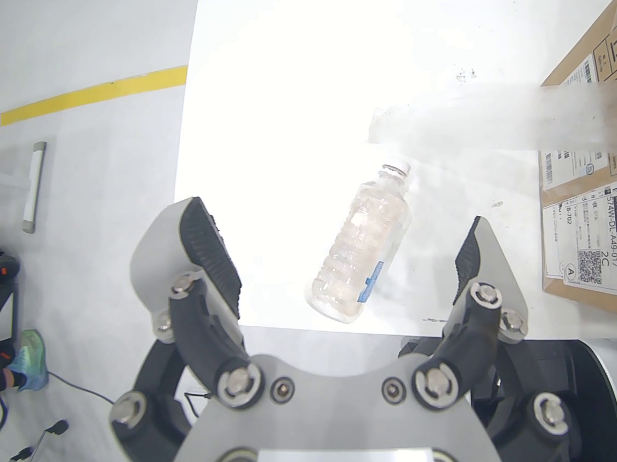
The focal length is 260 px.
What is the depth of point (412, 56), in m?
0.342
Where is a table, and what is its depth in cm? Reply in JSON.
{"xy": [308, 24], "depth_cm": 37.8}
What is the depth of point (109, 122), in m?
1.192
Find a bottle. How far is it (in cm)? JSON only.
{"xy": [358, 248], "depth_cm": 26.2}
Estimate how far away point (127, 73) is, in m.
1.216
